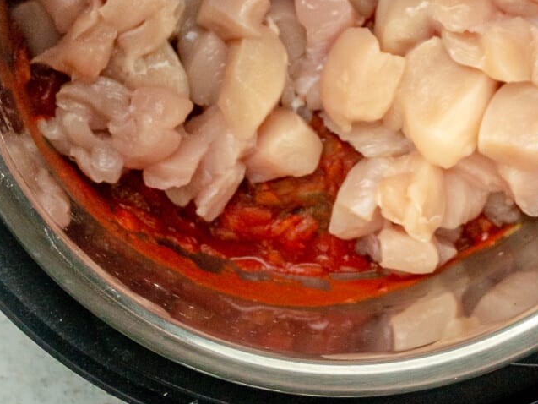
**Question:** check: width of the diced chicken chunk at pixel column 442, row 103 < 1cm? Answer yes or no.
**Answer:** no

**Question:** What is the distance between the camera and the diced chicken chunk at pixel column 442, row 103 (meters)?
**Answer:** 0.50m

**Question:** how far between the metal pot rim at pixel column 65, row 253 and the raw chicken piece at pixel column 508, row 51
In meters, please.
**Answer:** 0.15m

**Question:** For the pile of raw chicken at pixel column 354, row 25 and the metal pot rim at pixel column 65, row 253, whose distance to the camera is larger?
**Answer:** the pile of raw chicken

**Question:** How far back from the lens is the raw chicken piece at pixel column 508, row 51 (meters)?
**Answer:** 0.50m

